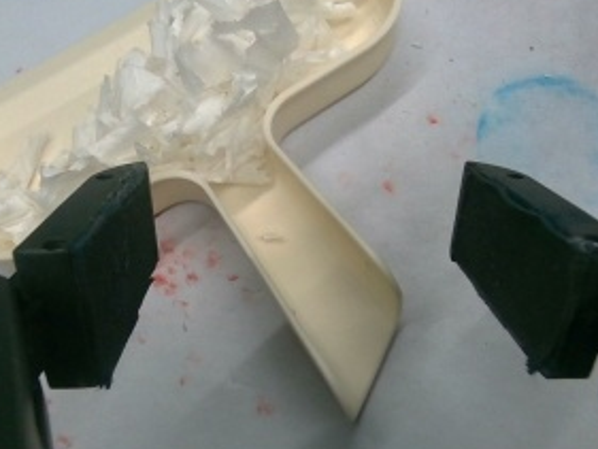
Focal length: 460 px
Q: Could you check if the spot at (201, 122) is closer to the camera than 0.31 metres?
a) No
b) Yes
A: b
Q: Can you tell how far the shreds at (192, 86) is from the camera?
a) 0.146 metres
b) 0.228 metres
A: a
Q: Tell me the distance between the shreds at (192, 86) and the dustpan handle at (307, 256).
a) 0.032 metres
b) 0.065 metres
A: b
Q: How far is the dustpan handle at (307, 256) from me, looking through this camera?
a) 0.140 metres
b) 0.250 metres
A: a
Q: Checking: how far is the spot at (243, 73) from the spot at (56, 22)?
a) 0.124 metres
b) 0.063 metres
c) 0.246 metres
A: a
